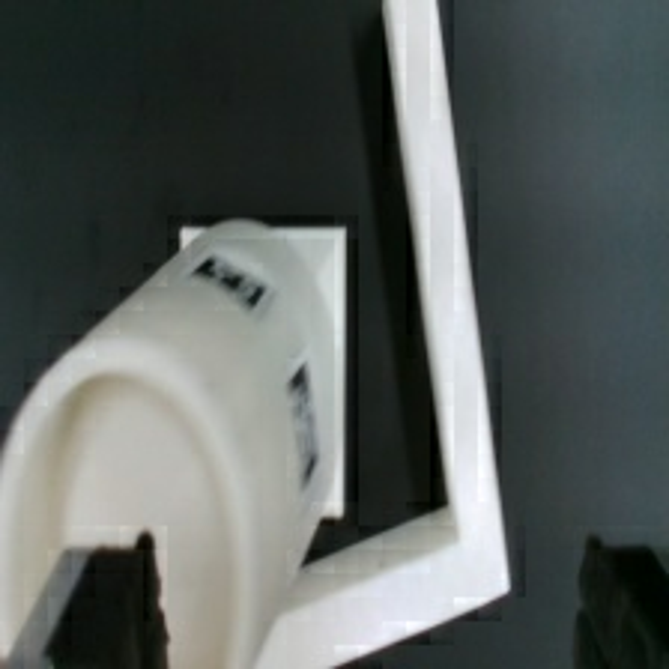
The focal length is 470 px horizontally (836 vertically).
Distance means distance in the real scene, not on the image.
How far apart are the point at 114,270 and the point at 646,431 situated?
11.37 inches

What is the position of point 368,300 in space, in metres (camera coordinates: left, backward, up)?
(-0.016, -0.253, 0.009)

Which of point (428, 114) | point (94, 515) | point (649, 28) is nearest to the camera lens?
point (94, 515)

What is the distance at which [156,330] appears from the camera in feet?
0.370

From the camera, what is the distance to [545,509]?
0.836 feet

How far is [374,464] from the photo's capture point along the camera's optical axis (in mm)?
258

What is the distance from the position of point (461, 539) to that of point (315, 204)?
0.121 m

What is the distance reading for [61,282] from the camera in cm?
26.0

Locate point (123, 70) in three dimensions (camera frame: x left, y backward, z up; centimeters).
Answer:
(11.4, -25.1, 7.7)

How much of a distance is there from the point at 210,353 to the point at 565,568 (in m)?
0.219

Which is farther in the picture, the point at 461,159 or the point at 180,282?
the point at 461,159

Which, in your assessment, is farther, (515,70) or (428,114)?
(515,70)

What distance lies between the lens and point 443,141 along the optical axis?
21.7 cm

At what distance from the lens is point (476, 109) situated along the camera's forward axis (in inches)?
9.65

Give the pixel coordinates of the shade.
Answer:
(180, 449)

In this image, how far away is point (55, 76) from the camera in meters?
0.253

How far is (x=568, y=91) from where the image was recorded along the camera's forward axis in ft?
0.796

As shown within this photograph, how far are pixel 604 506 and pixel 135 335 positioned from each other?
24.4 cm
